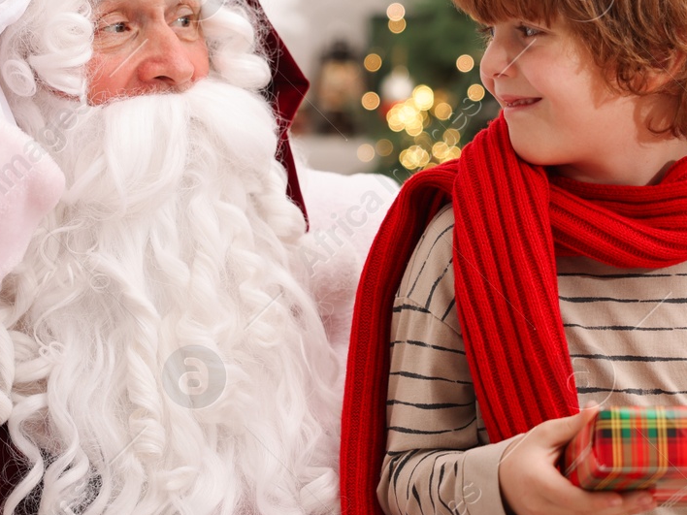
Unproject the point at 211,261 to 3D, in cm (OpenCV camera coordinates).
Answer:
(-15, 0, 145)

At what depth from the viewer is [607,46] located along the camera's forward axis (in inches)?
45.4

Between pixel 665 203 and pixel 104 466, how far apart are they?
2.10ft

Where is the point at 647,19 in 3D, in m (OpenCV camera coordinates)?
(0.28, -0.22, 1.15)

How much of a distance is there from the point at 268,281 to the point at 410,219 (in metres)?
0.22

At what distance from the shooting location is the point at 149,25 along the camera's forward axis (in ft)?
4.92

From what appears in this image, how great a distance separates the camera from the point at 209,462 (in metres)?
1.39

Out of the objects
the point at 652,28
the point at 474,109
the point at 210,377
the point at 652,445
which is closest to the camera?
the point at 652,445

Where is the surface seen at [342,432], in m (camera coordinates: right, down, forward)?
(0.00, 0.18, 1.36)

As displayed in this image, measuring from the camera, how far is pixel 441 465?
3.82ft

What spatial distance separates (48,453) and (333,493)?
306 mm

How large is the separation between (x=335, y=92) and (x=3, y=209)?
317cm

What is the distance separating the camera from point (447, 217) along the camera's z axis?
130 cm

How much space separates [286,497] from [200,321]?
0.70 ft

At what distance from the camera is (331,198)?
1.69m

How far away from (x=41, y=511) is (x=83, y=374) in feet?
0.49

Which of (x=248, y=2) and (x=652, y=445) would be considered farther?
(x=248, y=2)

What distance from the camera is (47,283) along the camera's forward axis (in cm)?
141

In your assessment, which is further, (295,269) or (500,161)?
(295,269)

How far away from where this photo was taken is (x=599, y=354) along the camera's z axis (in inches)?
48.2

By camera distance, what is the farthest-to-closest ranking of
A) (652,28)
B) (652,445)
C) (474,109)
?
(474,109), (652,28), (652,445)

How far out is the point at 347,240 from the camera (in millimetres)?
1598
